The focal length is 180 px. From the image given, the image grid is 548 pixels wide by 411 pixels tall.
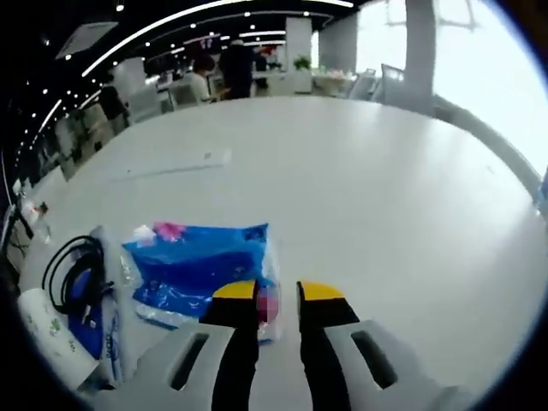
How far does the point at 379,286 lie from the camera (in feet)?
0.411

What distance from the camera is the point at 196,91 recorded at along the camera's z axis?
1645 millimetres

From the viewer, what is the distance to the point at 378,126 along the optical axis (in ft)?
1.394

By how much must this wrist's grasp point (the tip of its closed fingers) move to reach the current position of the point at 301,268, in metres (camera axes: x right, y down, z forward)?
(0.009, 0.001, 0.018)

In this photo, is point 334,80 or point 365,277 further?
point 334,80

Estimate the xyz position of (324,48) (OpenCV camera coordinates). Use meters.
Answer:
(1.311, -4.345, 3.651)

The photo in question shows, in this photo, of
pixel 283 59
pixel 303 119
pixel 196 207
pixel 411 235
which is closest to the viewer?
pixel 411 235

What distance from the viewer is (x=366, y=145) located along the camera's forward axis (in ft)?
1.049

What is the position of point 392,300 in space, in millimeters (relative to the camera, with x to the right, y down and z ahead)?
(96, 83, 113)

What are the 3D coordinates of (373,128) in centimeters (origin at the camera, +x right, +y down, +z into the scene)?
(25.8, -19.8, 41.1)

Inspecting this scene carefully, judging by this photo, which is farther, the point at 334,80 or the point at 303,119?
the point at 334,80

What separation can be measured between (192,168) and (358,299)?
293 mm

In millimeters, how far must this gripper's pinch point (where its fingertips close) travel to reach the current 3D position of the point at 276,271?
20

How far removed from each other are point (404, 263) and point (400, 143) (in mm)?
332

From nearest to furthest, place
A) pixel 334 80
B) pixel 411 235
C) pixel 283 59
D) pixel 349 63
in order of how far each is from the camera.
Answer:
pixel 411 235, pixel 334 80, pixel 349 63, pixel 283 59

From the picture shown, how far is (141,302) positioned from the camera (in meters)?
0.107

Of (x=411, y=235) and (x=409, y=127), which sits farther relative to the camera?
(x=409, y=127)

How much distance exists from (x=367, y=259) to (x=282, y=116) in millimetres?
441

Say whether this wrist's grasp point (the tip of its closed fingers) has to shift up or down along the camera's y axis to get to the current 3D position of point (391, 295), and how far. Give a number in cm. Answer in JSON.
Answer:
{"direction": "down", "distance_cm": 2.4}

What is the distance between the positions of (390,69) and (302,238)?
1.132 metres

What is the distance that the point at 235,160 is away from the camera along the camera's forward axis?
28.5 cm

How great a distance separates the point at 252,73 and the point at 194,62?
2.677 ft

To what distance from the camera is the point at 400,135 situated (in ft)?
1.262

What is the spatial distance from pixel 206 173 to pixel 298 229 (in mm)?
169

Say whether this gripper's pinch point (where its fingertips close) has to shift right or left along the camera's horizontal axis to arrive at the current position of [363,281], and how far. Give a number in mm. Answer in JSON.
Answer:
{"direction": "right", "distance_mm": 61}

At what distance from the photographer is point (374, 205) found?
0.650 ft

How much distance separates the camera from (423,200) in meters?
0.199
